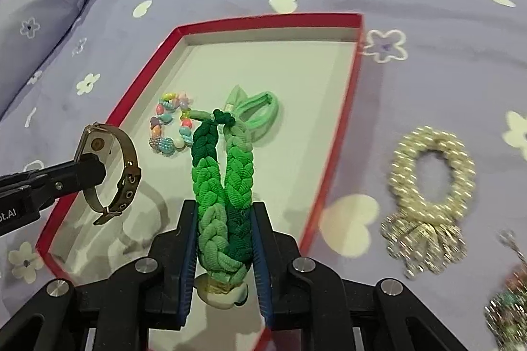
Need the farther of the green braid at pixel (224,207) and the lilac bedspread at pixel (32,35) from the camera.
The lilac bedspread.
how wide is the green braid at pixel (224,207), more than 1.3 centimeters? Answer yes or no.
Yes.
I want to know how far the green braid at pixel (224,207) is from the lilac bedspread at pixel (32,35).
59.2 centimeters.
